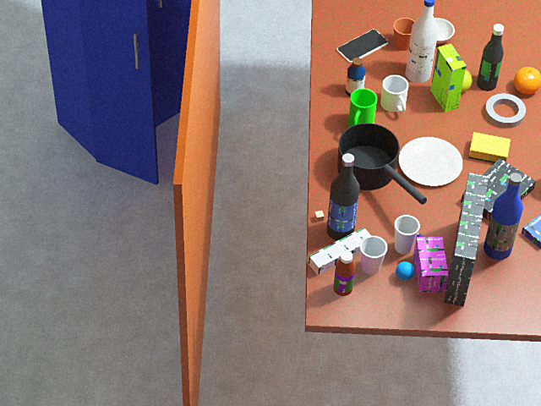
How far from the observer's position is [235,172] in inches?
194.34

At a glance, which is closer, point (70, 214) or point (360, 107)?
point (360, 107)

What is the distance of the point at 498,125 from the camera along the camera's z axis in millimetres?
3986

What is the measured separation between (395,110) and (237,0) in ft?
5.450

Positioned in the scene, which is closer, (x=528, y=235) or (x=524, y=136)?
(x=528, y=235)

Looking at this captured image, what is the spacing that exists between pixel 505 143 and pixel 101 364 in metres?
1.490

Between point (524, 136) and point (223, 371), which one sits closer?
point (524, 136)

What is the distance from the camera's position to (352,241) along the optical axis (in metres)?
3.666

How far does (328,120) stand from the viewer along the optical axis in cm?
398.7

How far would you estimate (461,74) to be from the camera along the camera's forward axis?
3.914 metres

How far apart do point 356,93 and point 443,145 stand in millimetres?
289

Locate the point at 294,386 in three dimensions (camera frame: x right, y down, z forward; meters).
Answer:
(0.077, 0.588, 4.385)

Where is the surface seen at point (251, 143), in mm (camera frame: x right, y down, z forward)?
(-70, -218, 5027)

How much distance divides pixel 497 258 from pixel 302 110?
1.612m

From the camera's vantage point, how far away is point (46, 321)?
4515 millimetres

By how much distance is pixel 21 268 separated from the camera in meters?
4.647

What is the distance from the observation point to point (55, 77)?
15.909 feet
